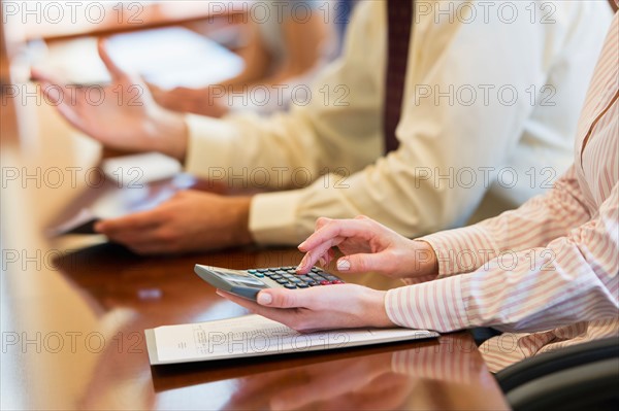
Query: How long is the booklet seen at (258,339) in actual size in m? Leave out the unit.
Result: 0.28
